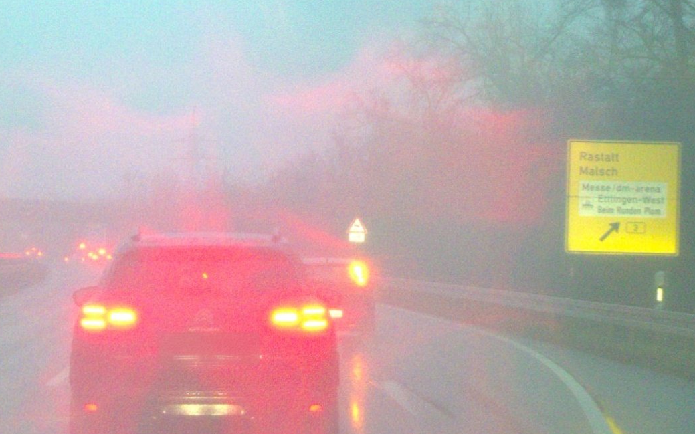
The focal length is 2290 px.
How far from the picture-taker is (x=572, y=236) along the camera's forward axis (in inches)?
1786

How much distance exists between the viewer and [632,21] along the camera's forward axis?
4514 cm

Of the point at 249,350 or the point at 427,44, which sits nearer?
the point at 249,350

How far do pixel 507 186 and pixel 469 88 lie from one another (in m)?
2.04

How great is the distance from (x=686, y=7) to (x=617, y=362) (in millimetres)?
7048

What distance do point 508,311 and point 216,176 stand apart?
31475mm

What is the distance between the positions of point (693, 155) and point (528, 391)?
5.65 meters

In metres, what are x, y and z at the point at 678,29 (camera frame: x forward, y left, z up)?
(45.06, -6.47, 3.65)

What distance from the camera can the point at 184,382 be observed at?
14002 mm

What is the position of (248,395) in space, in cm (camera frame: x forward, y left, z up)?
(1405, 61, -109)

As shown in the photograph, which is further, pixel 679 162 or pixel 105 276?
pixel 679 162

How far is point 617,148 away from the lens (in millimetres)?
45308

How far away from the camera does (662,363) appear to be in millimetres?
45113

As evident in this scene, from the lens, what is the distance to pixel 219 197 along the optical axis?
14.1 metres

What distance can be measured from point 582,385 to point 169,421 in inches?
1251

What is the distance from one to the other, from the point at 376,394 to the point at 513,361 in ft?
103

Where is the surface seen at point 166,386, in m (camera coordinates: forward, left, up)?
(14.00, 1.10, -1.03)

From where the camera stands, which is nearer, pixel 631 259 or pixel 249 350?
pixel 249 350

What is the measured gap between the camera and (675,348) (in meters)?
45.1

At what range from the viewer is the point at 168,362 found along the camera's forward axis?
1400cm

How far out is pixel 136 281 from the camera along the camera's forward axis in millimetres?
14116
